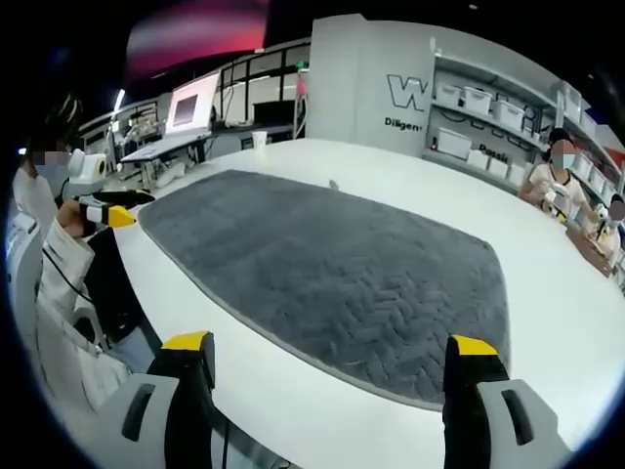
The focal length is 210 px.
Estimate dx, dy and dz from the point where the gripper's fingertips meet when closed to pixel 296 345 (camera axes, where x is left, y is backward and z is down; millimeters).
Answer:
(34, -34, 33)

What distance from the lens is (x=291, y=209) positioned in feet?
1.194

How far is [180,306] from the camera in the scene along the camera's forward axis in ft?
0.594

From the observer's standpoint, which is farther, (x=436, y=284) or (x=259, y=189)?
(x=259, y=189)

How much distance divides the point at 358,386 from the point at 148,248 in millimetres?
356

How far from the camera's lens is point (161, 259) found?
23.8cm

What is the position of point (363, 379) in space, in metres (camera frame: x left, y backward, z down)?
(-0.033, -0.137, 0.109)

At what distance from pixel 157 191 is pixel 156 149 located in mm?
138

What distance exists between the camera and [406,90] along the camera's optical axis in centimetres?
194.2

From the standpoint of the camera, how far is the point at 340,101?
7.751 ft

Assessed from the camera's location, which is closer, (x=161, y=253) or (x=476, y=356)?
(x=476, y=356)

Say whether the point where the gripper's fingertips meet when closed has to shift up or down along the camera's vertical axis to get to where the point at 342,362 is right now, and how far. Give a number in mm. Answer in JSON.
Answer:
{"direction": "down", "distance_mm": 43}

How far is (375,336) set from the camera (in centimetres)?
17.0

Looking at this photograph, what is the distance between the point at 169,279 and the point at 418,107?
9.432 feet

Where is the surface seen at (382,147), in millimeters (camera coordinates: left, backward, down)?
(-808, -2514, -1304)

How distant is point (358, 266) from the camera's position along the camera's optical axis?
9.83 inches

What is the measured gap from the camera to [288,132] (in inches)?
105.55

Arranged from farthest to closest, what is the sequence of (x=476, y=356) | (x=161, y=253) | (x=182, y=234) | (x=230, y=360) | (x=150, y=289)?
1. (x=182, y=234)
2. (x=161, y=253)
3. (x=150, y=289)
4. (x=230, y=360)
5. (x=476, y=356)

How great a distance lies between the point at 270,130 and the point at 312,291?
2.756 metres

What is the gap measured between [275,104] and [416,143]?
2.471 metres

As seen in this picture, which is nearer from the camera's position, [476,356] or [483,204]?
[476,356]

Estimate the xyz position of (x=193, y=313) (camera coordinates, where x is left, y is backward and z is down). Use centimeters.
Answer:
(13.5, -17.7, 7.3)

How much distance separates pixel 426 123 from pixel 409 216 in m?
1.879

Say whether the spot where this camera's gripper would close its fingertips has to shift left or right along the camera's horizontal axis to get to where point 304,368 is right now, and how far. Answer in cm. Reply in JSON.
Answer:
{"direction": "left", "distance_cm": 2.6}

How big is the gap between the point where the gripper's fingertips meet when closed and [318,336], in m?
0.052

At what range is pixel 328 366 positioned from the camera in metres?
0.147

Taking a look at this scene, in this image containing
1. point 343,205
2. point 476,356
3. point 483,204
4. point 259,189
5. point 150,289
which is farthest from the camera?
point 483,204
